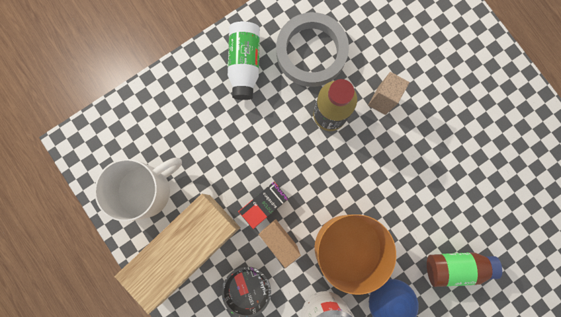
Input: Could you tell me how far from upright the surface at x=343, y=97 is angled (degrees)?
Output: 90°
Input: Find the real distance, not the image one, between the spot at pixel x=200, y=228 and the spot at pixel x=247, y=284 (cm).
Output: 12 centimeters
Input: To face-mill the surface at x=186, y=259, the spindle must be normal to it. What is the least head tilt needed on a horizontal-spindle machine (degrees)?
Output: 90°
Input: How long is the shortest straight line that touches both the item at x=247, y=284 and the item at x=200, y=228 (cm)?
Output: 4 centimeters
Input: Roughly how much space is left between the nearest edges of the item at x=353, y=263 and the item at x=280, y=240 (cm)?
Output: 2 centimeters
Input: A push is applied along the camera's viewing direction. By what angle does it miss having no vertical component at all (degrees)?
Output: 83°
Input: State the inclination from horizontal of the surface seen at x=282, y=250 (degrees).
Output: 0°
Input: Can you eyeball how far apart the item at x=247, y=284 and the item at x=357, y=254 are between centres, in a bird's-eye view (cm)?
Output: 15 centimeters
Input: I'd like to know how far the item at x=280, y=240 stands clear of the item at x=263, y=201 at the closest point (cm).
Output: 1 centimeter
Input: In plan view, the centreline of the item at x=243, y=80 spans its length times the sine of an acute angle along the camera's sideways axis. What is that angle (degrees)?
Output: 4°
